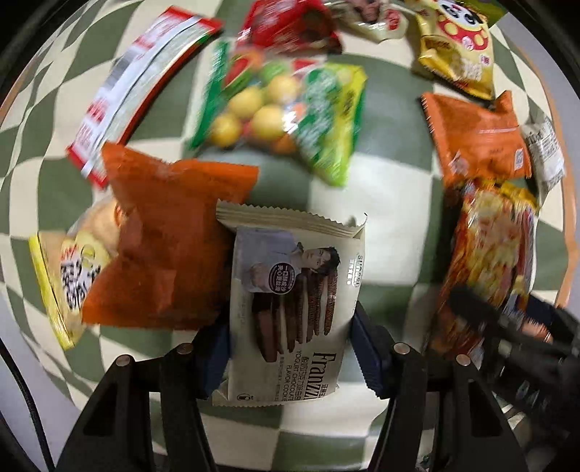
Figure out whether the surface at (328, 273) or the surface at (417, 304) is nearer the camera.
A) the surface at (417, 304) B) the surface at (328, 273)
B
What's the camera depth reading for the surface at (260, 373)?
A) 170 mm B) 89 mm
B
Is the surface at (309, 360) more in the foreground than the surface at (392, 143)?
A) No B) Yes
B
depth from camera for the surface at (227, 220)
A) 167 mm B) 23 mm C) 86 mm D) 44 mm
C
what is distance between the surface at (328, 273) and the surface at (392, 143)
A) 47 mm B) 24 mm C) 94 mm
C
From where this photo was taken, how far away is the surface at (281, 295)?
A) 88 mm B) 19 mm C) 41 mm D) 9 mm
A
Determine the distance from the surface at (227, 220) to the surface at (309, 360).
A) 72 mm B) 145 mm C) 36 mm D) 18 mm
A
